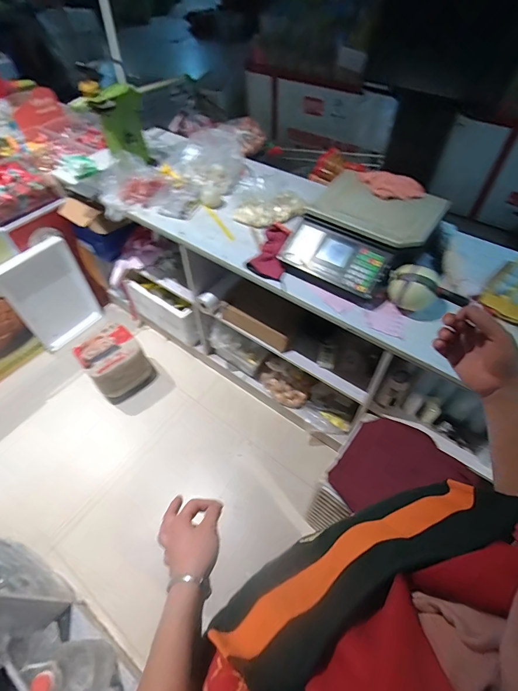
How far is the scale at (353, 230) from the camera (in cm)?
107.1
